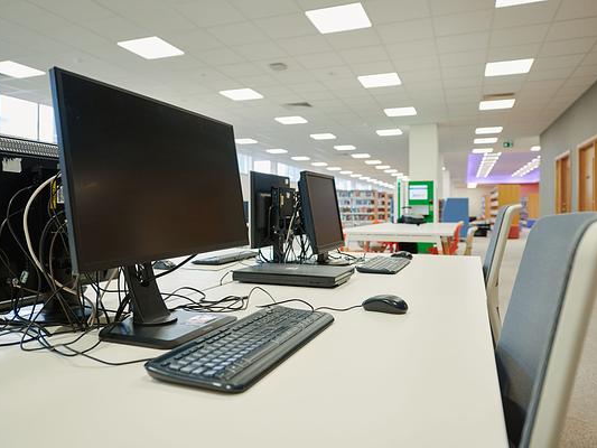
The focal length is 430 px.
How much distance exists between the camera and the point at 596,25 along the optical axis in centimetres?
443

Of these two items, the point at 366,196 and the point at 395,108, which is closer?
the point at 395,108

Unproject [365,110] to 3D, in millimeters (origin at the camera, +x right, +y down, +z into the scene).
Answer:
(1265, -2144, 8051)

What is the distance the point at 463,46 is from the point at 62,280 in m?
5.13

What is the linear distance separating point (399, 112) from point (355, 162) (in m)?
7.89

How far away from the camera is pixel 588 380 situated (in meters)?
2.32

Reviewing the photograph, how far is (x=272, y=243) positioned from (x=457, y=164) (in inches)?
673

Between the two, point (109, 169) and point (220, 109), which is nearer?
point (109, 169)

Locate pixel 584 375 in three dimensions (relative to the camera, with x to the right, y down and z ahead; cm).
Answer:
(158, 84, 238)

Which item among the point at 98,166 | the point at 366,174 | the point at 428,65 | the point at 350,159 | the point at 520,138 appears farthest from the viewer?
the point at 366,174

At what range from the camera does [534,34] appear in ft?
15.2

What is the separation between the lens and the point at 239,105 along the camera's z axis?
7754mm

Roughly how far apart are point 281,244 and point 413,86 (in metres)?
5.38

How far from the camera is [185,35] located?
4697 millimetres

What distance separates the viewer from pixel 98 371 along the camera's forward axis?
733 mm

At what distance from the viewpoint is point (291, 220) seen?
2.09m

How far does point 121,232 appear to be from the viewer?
843 mm

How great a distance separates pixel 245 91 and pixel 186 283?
19.1ft

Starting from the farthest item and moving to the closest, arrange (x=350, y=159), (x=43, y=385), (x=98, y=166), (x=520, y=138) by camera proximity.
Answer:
(x=350, y=159) > (x=520, y=138) > (x=98, y=166) > (x=43, y=385)

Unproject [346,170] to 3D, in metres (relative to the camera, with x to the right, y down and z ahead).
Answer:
(2.12, -2.35, 18.85)

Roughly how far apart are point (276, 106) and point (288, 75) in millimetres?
1790

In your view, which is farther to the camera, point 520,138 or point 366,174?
point 366,174

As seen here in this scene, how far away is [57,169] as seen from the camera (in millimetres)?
1063
